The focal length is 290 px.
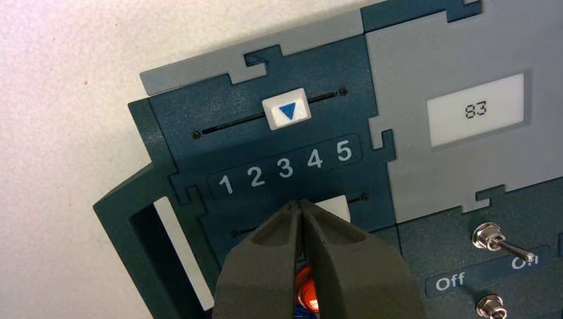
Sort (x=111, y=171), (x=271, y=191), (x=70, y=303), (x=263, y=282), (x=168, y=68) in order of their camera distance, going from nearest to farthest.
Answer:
1. (x=263, y=282)
2. (x=168, y=68)
3. (x=271, y=191)
4. (x=111, y=171)
5. (x=70, y=303)

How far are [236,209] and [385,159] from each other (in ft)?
0.260

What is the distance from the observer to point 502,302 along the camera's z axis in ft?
0.588

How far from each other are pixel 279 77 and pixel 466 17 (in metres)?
0.087

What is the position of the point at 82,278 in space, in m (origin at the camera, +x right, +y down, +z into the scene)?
(-0.177, 0.105, 0.254)

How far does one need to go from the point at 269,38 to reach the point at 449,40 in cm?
8.2

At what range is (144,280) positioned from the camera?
15.6cm

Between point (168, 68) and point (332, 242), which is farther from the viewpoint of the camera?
point (168, 68)

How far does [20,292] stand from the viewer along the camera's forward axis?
0.834 ft

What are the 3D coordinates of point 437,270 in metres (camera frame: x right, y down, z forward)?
(0.093, 0.064, 0.169)

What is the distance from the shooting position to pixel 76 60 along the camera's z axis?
201 millimetres

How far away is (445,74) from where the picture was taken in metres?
0.134

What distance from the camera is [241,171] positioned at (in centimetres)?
14.0

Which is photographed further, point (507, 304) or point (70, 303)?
point (70, 303)

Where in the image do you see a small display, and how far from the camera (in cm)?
[476,111], 14.1 cm

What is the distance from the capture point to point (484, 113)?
0.142 m

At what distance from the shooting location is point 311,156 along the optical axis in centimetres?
14.1

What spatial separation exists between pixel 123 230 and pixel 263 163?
0.080 meters
